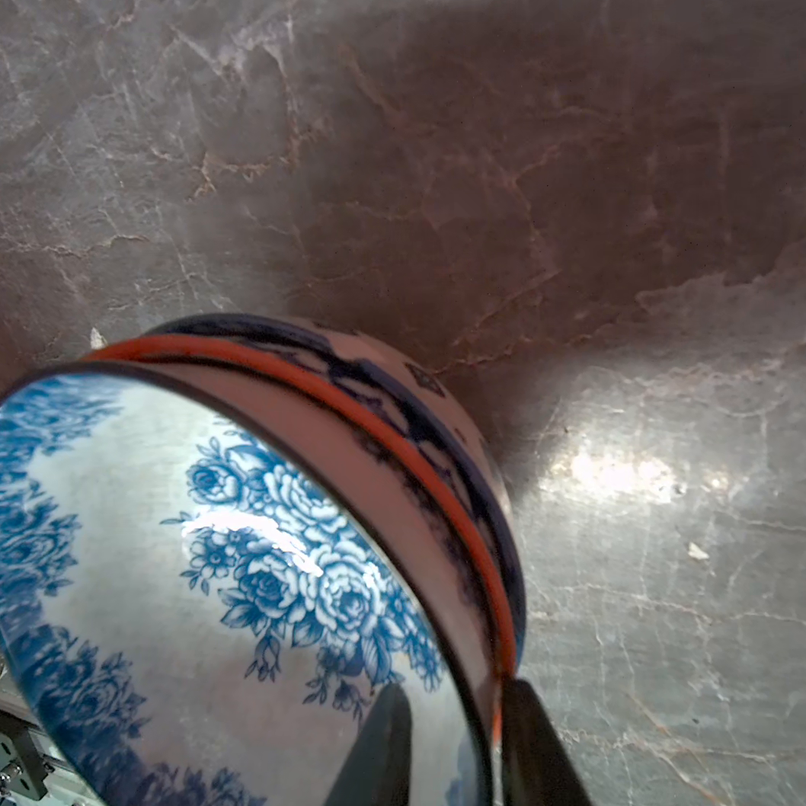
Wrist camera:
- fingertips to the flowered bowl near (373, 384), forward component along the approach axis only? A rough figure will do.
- 21 mm
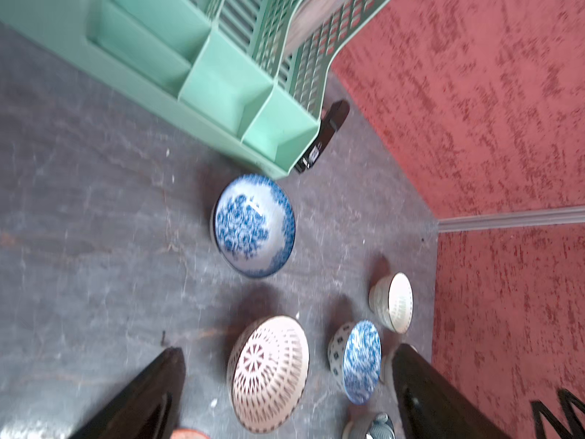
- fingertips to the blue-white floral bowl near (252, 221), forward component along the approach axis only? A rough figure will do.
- 239 mm
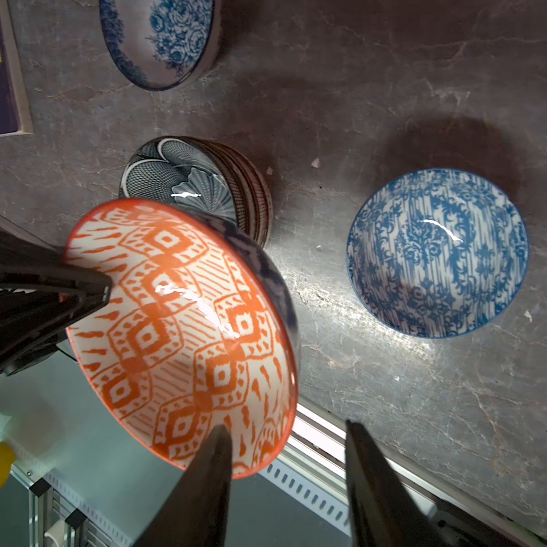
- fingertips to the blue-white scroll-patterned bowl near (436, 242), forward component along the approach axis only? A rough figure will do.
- 180 mm
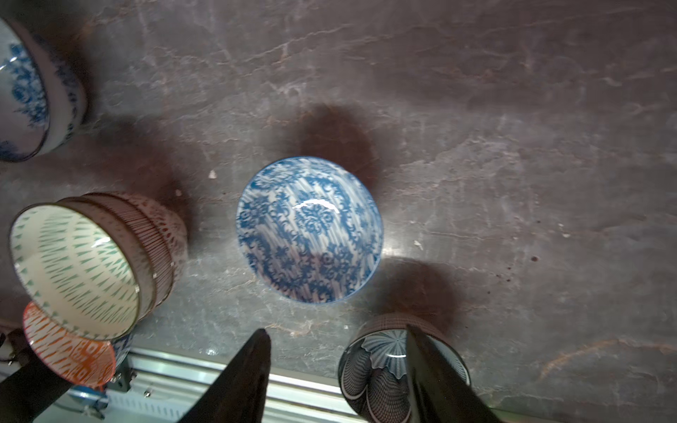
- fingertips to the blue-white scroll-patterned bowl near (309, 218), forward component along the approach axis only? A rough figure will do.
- 143 mm
